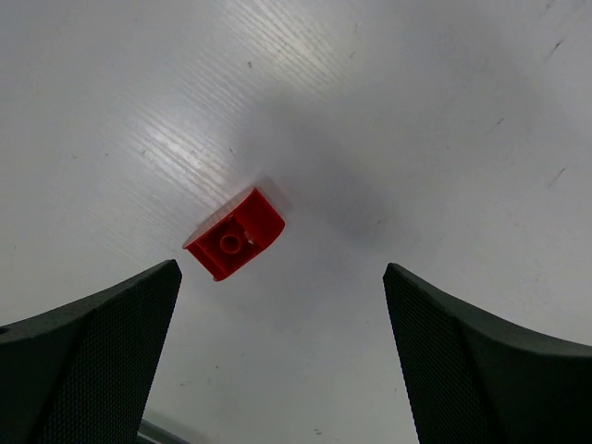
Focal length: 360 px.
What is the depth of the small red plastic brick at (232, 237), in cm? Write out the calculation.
Physical size: about 6.0 cm
Endpoints: (201, 263), (271, 205)
Size in pixels = sqrt((271 - 201)^2 + (263 - 205)^2) = 91 px
Distance from the camera = focal length * physical size / size in pixels = 360 * 6.0 / 91 = 23.7 cm
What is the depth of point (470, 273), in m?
0.28
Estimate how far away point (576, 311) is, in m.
0.30
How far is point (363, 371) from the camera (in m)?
0.31
